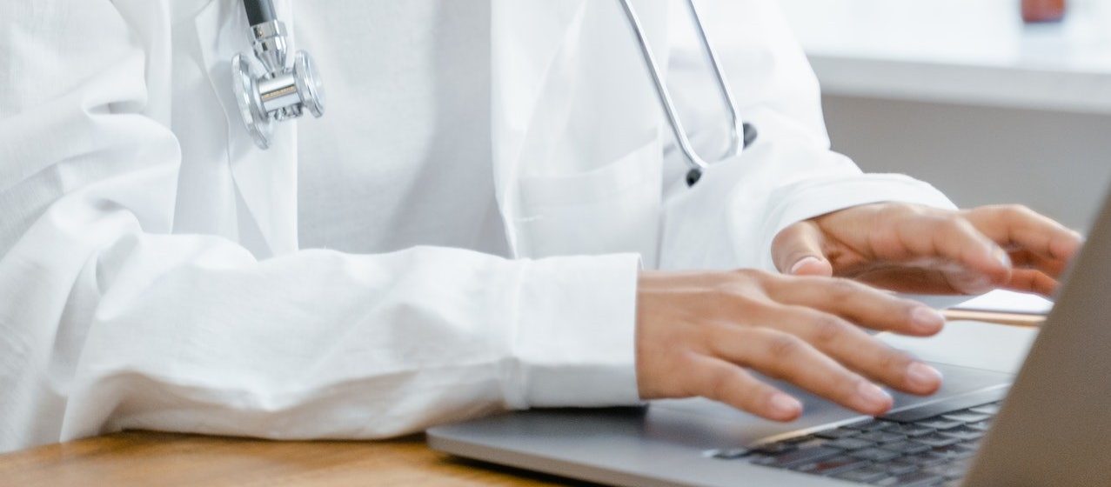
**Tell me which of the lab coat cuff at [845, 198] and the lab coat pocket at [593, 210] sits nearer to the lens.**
lab coat cuff

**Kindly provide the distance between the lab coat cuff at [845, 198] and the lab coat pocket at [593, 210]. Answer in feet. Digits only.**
0.9

